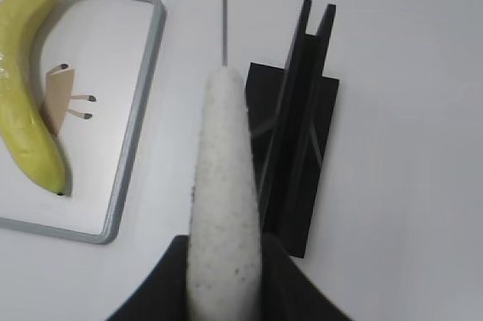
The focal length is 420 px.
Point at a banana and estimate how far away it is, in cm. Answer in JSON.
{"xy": [20, 14], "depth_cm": 34.3}
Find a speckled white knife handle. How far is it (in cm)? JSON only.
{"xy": [224, 260], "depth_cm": 9.6}
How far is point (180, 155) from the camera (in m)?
0.363
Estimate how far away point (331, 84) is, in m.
0.362
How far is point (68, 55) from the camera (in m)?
0.368
